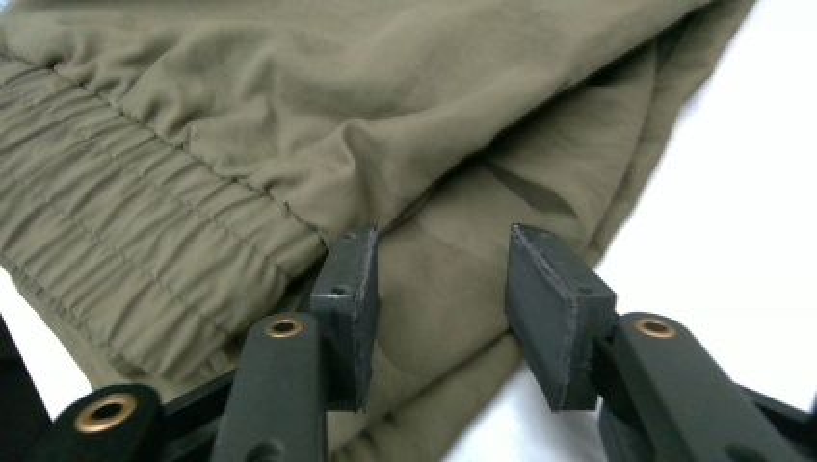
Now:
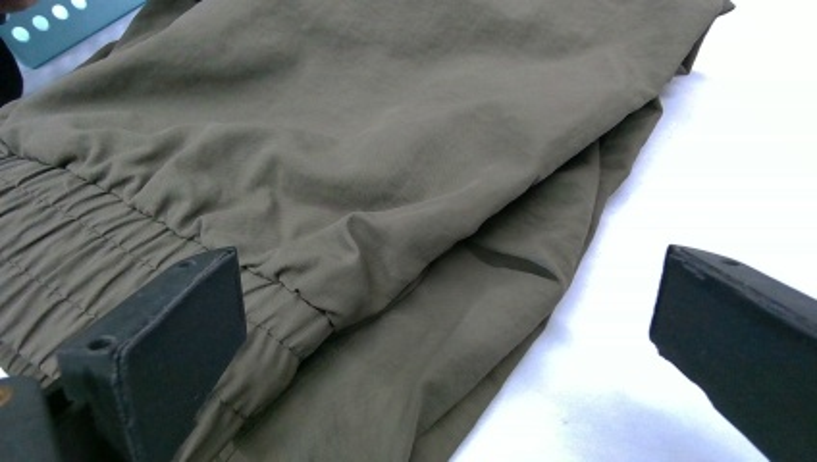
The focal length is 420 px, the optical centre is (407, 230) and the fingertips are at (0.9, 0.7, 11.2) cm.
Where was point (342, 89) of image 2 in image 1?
out of view
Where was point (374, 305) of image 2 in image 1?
[373, 225]
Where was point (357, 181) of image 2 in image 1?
[359, 87]
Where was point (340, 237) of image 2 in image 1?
[335, 148]
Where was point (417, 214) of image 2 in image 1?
[421, 122]
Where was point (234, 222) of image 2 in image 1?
[226, 130]
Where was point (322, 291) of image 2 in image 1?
[313, 206]
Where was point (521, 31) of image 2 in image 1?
out of view
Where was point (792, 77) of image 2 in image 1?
out of view
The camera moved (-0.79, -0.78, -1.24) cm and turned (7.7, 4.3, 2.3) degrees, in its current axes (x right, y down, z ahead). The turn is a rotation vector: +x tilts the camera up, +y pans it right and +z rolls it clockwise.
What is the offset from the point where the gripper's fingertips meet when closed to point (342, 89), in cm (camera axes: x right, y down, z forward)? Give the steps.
Same point in image 1: out of view, so can't triangulate
Depth ≈ 16.1 cm
Right of the camera = (x − centre x) × depth ÷ focal length = (342 − 407) × 16.1 ÷ 420 = -2.5 cm
Down from the camera = (y − centre y) × depth ÷ focal length = (89 − 230) × 16.1 ÷ 420 = -5.4 cm
Offset = (right, down, depth) − fingertips = (-2.5, -5.4, 16.1) − (0.9, 0.7, 11.2) = (-3.4, -6.1, 4.9) cm
Between the fingers? no
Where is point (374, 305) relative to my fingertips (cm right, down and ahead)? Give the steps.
Same point in image 1: (373, 225)
Lens distortion: small
With the camera's turn undone = (373, 225) rotated by (-7.7, -4.3, -2.3) degrees = (342, 284)
Parallax in x = 342 − 374 = -32 px
Pixels from centre = 342 − 407 = -65 px
Depth = (focal length × move right − pixels from centre × move ahead) ÷ parallax = (420 × (-0.79) − (-65) × (-1.24)) ÷ (-32) = (-331.8 − 80.6) ÷ (-32) = -412.4 ÷ (-32) = 12.9 cm
Right of the camera = (x − centre x) × depth ÷ focal length = (374 − 407) × 12.9 ÷ 420 = -1.0 cm
Down from the camera = (y − centre y) × depth ÷ focal length = (305 − 230) × 12.9 ÷ 420 = 2.3 cm
Offset = (right, down, depth) − fingertips = (-1.0, 2.3, 12.9) − (0.9, 0.7, 11.2) = (-1.9, 1.6, 1.7) cm
Between the fingers? no
